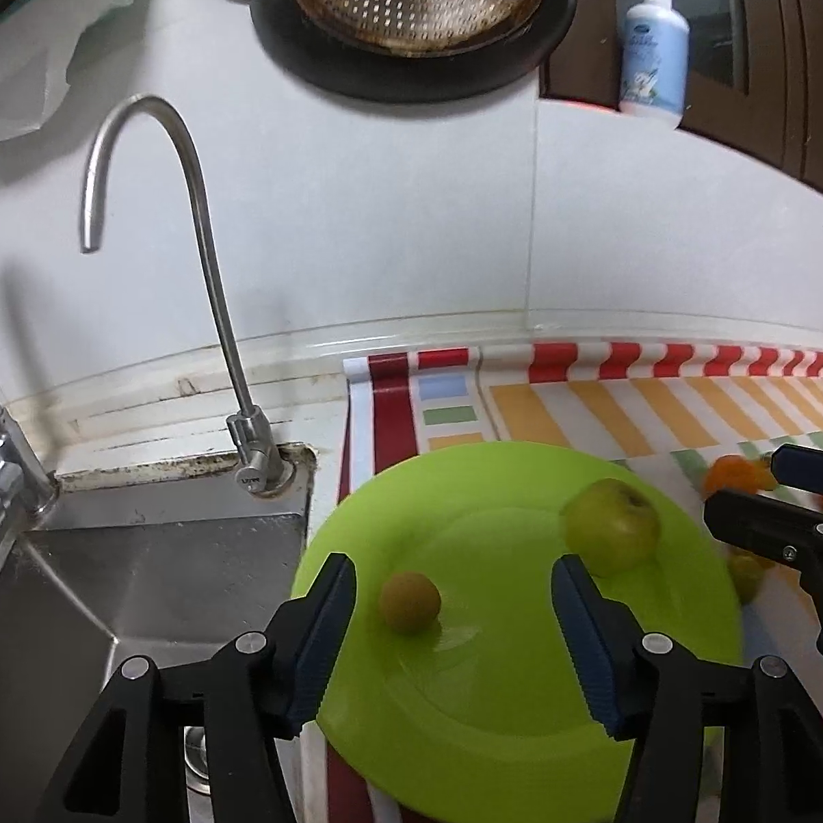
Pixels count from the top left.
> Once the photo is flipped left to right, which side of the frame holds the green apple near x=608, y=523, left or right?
left
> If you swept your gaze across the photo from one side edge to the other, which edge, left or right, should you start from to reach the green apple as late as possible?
left
